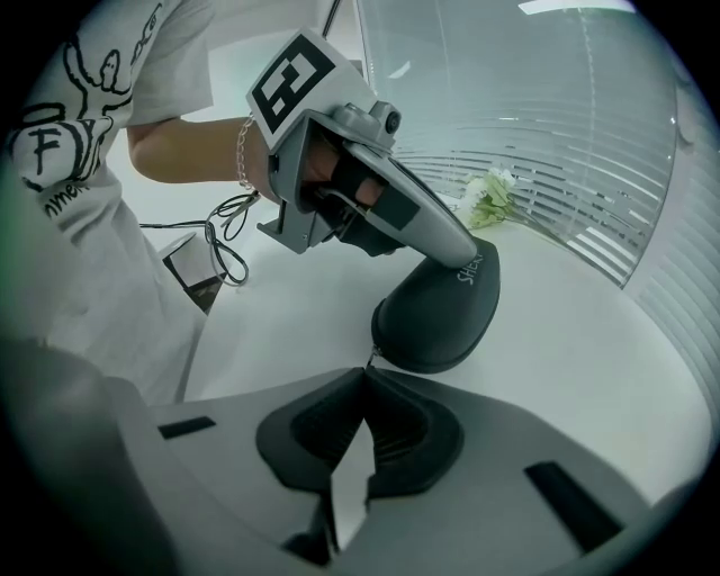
nearer to lens (the surface at (317, 290) / the surface at (442, 251)): the surface at (442, 251)
sensor-to-surface at (284, 326) distance: 21.2cm
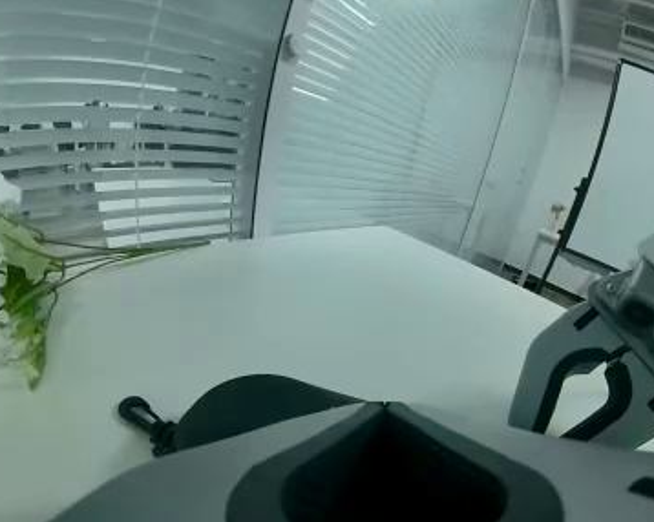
nearer to lens (the surface at (305, 114) / the small black clip at (139, 415)): the small black clip at (139, 415)
sensor-to-surface at (262, 57) distance: 34.0cm
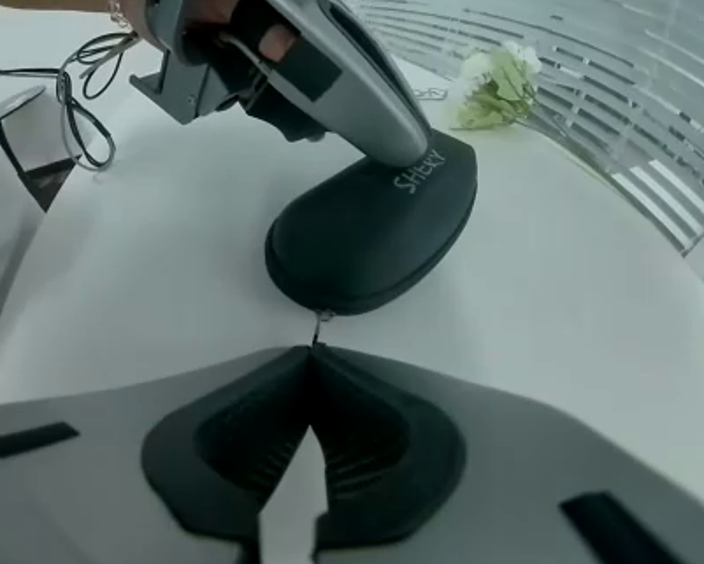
nearer to lens (the surface at (274, 48) / the surface at (174, 102)): the surface at (274, 48)
sensor-to-surface at (394, 150) distance: 11.6cm
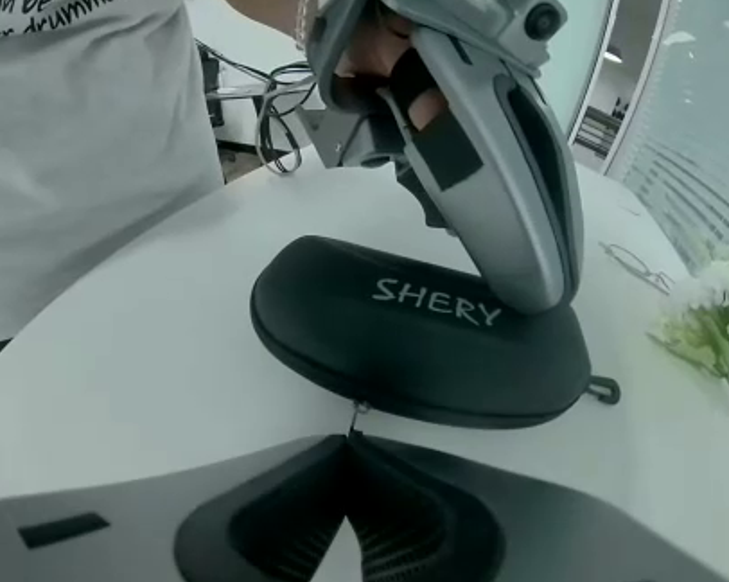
nearer to lens (the white round table at (124, 369) / the surface at (133, 189)): the white round table at (124, 369)
sensor-to-surface at (345, 449) distance: 7.6cm
